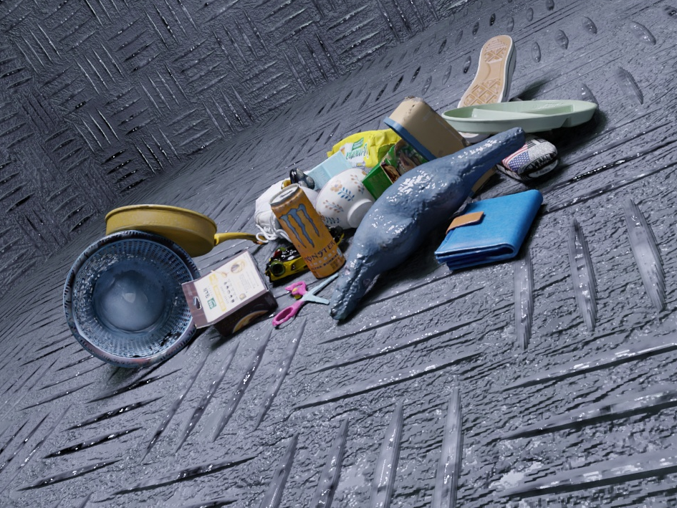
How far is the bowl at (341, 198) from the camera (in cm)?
113.0
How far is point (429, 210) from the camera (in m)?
0.862
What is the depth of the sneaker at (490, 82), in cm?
123.4
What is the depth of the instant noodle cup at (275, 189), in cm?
148.5
